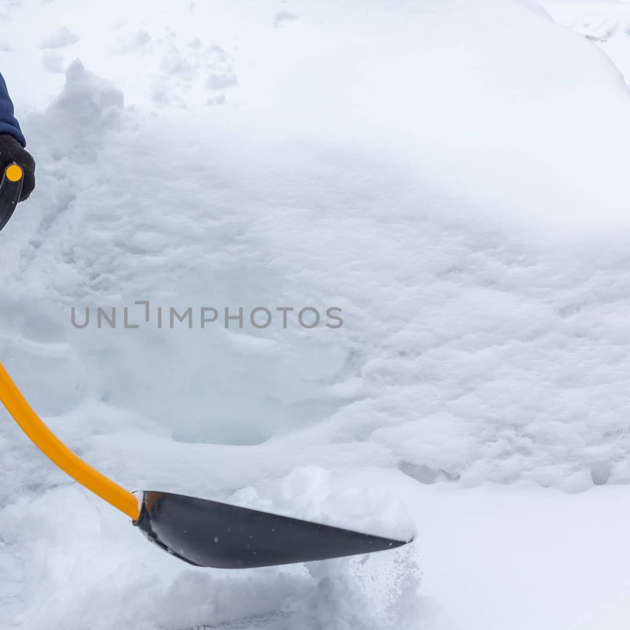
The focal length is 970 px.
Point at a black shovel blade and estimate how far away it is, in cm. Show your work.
Pixel: (244, 535)
Endpoints: (136, 521), (410, 540)
Span in the image = sqrt((410 - 136)^2 + (540 - 521)^2) = 275 px
Real span ≈ 52.8 cm
Depth = focal length * real span / span in the image = 970 * 52.8 / 275 = 186.2 cm
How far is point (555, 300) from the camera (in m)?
2.409
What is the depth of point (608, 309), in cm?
241.0
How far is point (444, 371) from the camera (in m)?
2.401
